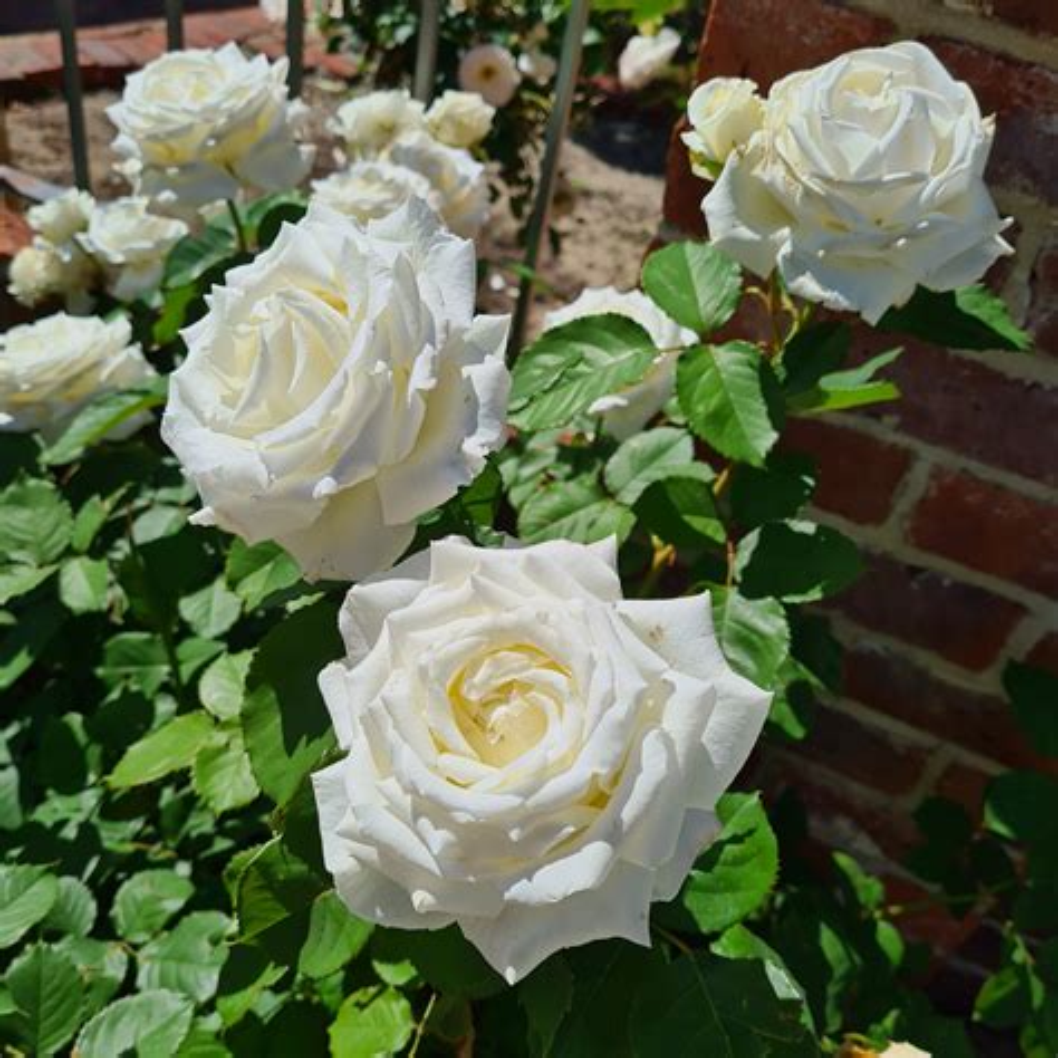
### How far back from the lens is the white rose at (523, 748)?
0.450 m

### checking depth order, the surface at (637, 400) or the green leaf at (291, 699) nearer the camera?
The green leaf at (291, 699)

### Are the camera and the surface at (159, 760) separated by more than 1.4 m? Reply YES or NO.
NO

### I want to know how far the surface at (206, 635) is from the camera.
0.738 m

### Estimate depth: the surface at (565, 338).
0.629 m

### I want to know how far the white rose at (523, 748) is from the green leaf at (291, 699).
0.105 m

